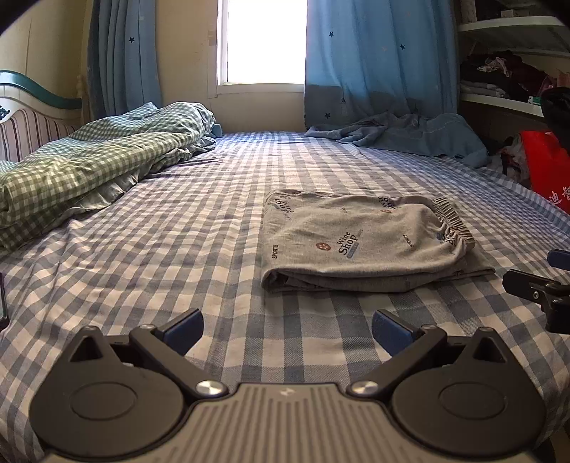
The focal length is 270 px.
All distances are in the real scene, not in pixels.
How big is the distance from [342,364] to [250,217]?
0.29 m

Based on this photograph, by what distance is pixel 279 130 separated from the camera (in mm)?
1363

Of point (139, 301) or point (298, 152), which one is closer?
point (139, 301)

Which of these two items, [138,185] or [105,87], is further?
[105,87]

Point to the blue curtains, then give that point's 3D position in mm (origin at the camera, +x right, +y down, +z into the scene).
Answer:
[378,61], at (514, -1059, 1174)

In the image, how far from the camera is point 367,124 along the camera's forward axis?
48.23 inches

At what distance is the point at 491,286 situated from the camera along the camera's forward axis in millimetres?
246

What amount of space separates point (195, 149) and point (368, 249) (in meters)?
0.77

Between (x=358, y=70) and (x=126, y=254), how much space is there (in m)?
1.44

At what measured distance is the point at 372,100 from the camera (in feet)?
4.27

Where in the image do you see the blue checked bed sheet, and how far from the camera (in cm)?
(178, 256), 30.9 cm

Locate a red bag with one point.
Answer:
[549,167]

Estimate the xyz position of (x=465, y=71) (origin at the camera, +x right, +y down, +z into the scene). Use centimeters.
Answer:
(103.7, -101.9, 102.1)

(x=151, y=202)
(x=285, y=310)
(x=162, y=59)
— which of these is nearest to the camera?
(x=285, y=310)

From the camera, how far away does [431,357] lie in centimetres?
7.4

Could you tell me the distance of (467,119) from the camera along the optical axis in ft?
4.00

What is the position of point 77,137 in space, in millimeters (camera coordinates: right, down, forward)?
(-843, -434, 735)

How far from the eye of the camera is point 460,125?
3.430 feet

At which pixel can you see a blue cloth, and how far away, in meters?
(410, 135), 1.149 meters

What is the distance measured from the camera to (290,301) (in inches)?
9.41

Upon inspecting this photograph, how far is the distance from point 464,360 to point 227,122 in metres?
1.50

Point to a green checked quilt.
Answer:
(82, 160)
